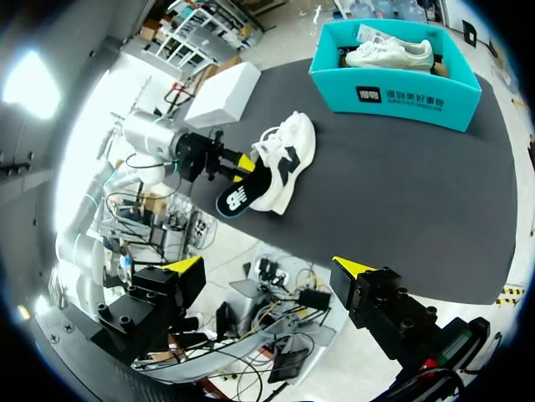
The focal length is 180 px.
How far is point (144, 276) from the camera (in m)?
0.061
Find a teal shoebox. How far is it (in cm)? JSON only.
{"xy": [337, 81], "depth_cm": 31.2}
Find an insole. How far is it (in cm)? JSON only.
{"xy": [235, 200], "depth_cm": 35.7}
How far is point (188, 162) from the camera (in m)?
0.338
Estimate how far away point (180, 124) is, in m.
1.133
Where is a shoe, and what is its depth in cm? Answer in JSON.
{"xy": [285, 148], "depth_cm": 41.6}
